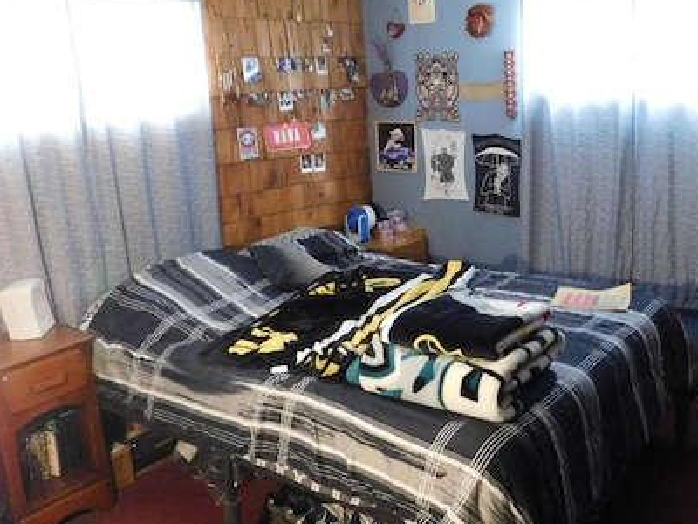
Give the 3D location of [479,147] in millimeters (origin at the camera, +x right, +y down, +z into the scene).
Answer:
(711, -624, 3739)

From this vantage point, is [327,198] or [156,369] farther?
[327,198]

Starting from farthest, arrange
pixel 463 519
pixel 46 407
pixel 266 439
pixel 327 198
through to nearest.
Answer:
pixel 327 198, pixel 46 407, pixel 266 439, pixel 463 519

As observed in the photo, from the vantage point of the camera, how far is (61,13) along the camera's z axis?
2794 mm

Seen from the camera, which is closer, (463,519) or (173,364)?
(463,519)

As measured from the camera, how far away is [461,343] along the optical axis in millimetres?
1979

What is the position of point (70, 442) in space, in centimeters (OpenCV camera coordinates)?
(-105, 68, 285)

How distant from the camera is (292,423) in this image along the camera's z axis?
2212mm

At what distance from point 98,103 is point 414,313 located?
1.65 metres

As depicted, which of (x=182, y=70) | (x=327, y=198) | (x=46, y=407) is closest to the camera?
(x=46, y=407)

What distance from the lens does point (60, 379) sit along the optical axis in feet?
8.85

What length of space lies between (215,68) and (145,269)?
3.32 ft

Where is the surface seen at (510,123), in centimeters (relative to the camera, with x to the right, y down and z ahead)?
(85, -73, 357)

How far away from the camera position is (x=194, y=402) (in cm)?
249

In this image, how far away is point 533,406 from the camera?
198cm

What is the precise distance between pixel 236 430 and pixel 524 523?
1.01 m

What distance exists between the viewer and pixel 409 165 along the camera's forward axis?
13.4ft

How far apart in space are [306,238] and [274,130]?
1.95ft

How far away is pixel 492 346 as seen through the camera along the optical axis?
194 cm

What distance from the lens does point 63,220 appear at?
9.56 feet

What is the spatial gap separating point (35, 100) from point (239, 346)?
4.03 feet

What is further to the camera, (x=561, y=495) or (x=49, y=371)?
(x=49, y=371)

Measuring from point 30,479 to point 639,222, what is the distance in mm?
2768
